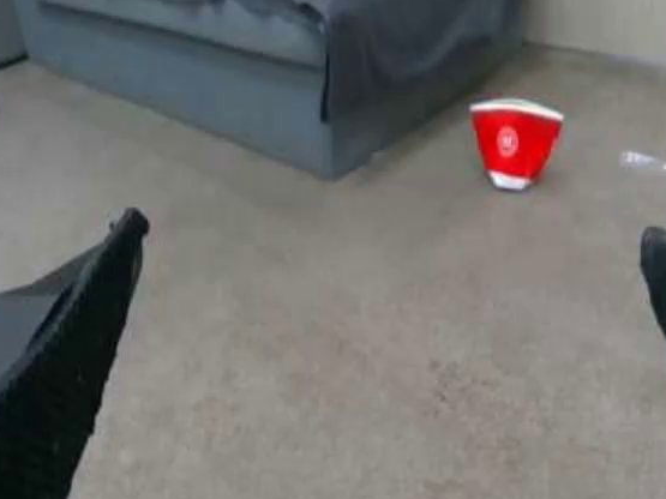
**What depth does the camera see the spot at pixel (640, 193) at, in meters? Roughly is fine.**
It's 0.93 m away.

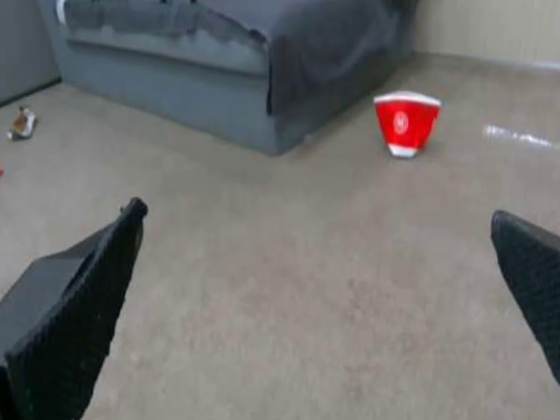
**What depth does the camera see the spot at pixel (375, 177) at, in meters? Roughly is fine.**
It's 0.93 m away.

